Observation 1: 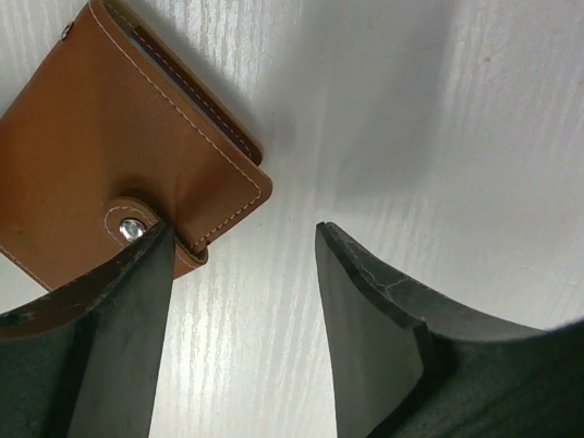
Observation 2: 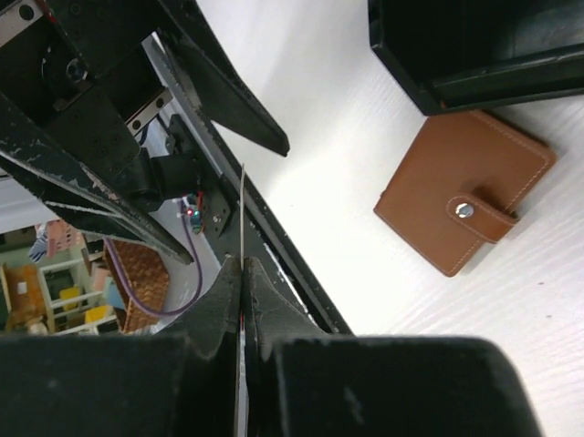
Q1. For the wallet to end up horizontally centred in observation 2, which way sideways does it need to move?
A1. left

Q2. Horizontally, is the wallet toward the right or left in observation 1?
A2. left

